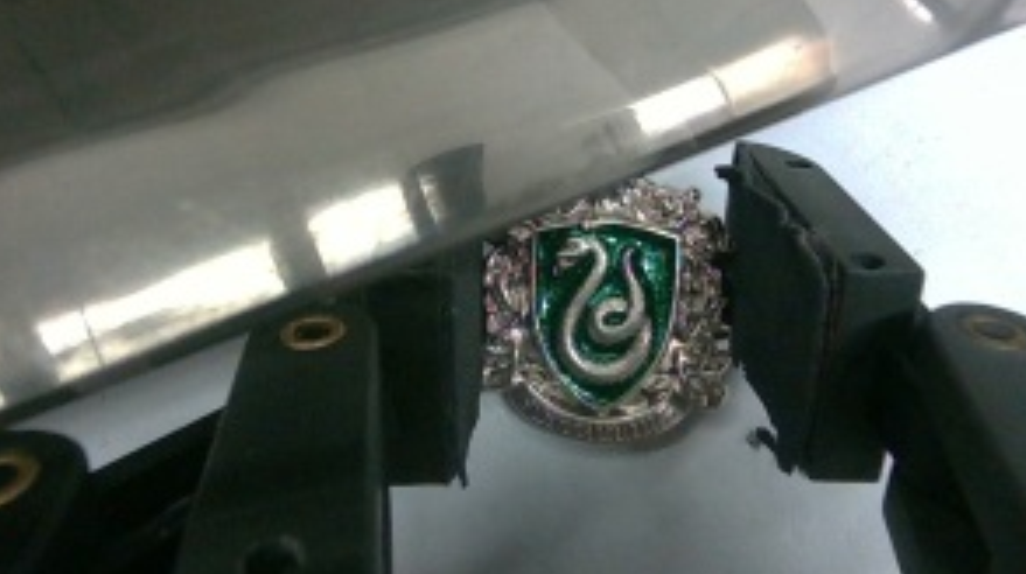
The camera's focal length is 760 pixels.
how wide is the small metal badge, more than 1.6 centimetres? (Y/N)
Y
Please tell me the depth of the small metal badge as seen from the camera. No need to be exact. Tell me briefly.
About 8 centimetres.
